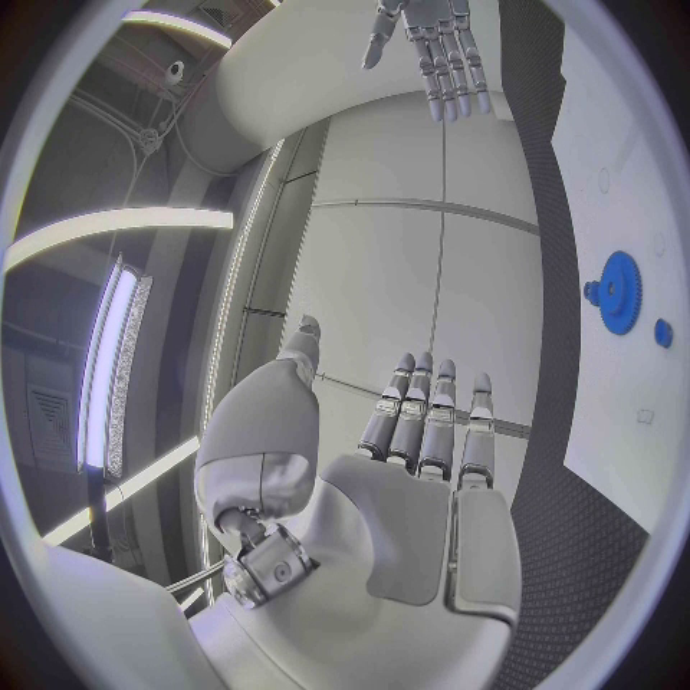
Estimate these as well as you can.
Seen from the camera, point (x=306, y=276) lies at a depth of 116.3 cm.
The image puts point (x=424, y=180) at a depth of 92.8 cm.
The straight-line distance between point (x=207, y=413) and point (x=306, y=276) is 117.3 cm.
